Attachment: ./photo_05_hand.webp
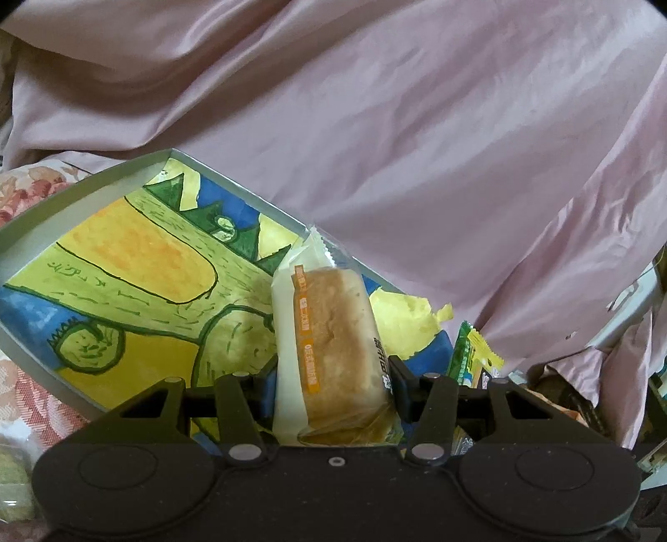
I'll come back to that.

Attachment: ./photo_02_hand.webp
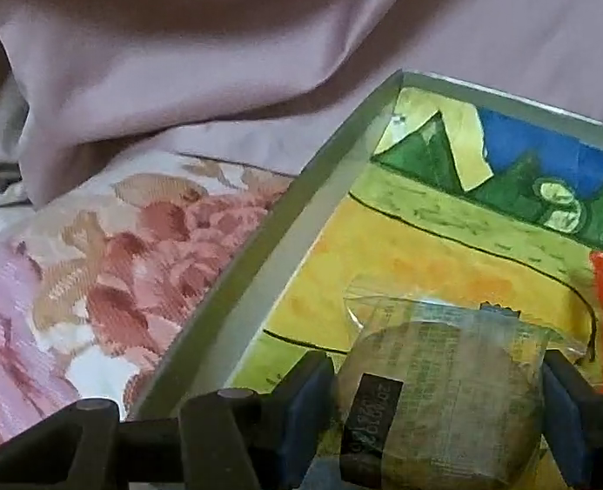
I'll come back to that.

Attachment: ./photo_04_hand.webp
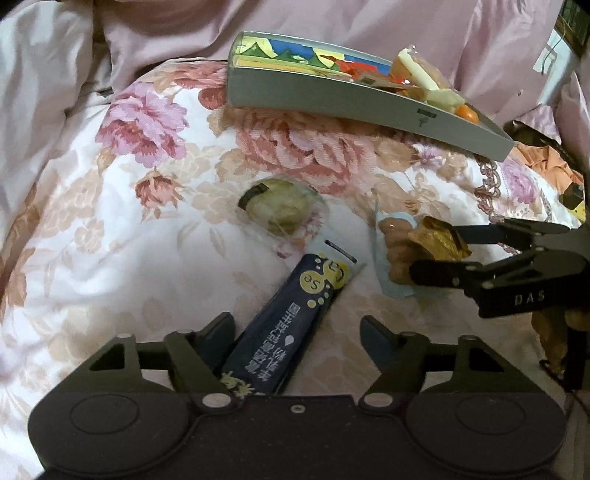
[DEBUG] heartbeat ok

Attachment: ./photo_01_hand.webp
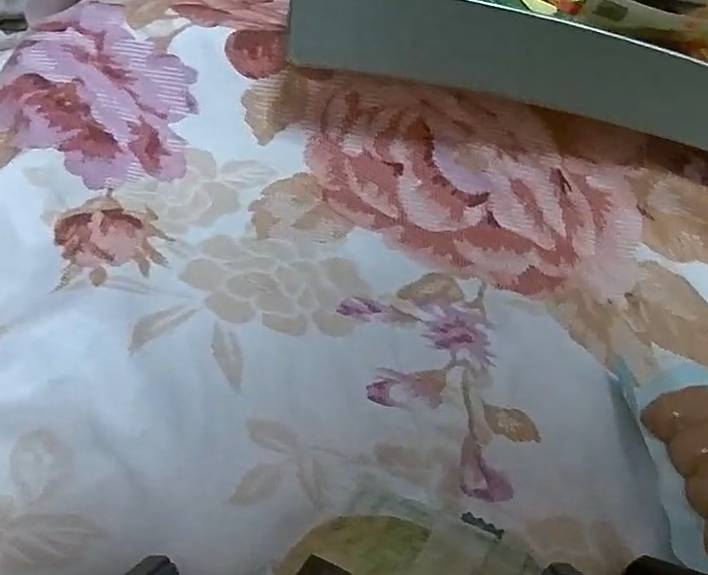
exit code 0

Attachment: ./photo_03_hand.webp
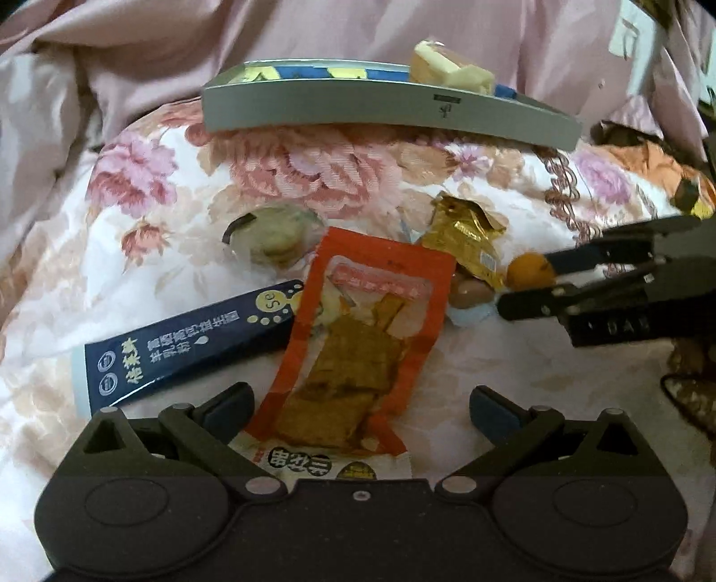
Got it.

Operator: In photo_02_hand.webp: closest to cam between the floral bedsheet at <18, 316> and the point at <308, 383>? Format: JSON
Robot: {"value": "point at <308, 383>"}
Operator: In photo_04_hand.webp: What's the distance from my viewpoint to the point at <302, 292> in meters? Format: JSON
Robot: {"value_m": 0.162}
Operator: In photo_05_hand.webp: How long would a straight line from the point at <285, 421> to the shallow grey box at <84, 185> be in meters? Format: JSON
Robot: {"value_m": 0.200}
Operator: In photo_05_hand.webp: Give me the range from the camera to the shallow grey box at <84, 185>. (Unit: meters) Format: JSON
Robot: {"value_m": 0.152}
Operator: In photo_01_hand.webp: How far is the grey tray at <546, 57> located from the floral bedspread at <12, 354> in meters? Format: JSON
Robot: {"value_m": 0.206}
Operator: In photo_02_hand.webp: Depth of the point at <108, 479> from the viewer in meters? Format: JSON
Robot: {"value_m": 0.081}
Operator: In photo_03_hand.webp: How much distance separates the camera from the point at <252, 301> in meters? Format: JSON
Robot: {"value_m": 0.168}
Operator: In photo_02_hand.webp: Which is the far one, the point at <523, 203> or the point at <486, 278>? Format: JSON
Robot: {"value": "point at <523, 203>"}
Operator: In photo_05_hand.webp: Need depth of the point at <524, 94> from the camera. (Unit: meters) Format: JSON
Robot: {"value_m": 0.290}
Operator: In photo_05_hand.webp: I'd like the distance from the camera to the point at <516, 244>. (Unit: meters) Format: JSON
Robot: {"value_m": 0.466}
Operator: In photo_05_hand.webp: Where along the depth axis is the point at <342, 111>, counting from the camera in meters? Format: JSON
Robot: {"value_m": 0.356}
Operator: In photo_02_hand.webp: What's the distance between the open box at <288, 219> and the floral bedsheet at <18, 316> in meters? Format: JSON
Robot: {"value_m": 0.109}
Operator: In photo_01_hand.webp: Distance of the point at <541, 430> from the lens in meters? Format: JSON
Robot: {"value_m": 0.214}
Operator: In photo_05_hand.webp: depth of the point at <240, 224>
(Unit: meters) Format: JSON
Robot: {"value_m": 0.292}
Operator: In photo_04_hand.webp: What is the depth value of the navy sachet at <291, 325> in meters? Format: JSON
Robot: {"value_m": 0.143}
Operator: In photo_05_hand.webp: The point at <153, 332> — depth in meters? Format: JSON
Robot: {"value_m": 0.157}
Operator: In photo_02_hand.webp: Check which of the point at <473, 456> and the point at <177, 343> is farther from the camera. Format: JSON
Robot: {"value": "point at <177, 343>"}
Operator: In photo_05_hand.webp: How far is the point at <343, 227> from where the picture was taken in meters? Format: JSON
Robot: {"value_m": 0.421}
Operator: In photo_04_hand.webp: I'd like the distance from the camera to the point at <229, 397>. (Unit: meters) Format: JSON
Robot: {"value_m": 0.061}
